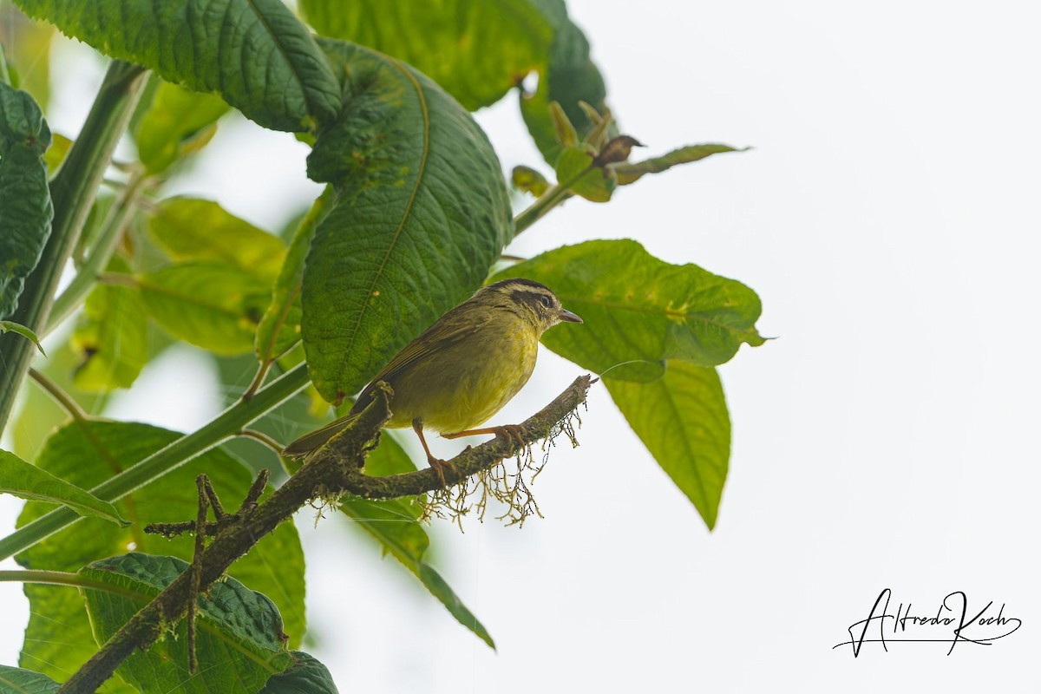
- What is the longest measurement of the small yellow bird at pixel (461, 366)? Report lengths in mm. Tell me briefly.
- It's 120 millimetres long.
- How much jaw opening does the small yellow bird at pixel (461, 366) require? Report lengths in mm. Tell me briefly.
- Just about 52 millimetres.
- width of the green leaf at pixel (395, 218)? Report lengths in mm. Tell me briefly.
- Something like 83 millimetres.
